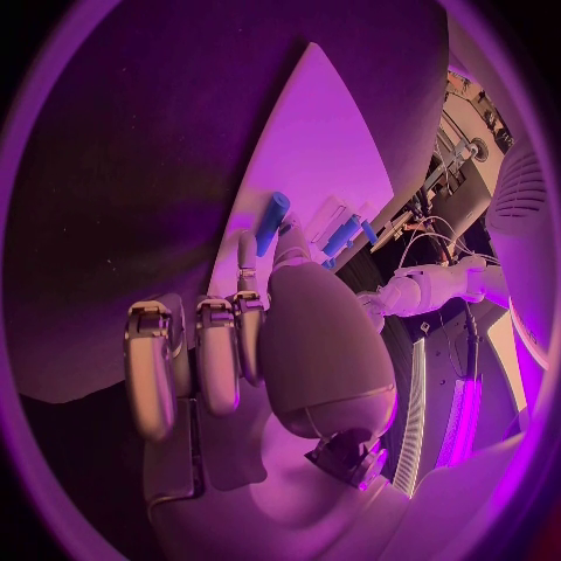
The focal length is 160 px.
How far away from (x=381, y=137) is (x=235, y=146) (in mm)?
154

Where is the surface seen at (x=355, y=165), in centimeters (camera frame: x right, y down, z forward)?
(8.2, -9.5, 13.4)

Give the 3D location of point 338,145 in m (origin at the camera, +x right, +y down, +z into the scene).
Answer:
(0.050, -0.086, 0.103)

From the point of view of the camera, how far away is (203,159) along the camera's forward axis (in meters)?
0.07

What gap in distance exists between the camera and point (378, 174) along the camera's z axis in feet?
0.58

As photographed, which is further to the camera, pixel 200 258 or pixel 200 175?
pixel 200 258

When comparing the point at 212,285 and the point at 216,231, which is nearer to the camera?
the point at 216,231

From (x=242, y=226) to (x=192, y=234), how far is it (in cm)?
3.9

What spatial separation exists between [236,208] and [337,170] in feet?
0.32

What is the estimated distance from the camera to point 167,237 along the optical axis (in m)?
0.09

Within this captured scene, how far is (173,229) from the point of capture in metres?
0.09

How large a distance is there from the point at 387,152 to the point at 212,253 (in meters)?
0.23

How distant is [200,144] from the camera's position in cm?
6.1

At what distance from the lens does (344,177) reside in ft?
0.46

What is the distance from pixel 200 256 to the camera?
0.12 m

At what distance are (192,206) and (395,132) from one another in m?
0.22

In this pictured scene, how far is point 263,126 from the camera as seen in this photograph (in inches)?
2.82

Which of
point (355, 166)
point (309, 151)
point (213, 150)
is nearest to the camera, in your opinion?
point (213, 150)

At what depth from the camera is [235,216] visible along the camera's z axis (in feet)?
0.36

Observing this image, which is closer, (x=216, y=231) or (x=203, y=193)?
(x=203, y=193)

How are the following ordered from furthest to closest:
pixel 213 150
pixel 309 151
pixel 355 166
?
1. pixel 355 166
2. pixel 309 151
3. pixel 213 150

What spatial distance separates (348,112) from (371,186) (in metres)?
0.14

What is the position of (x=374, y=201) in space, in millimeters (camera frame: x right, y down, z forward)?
(186, -118, 249)
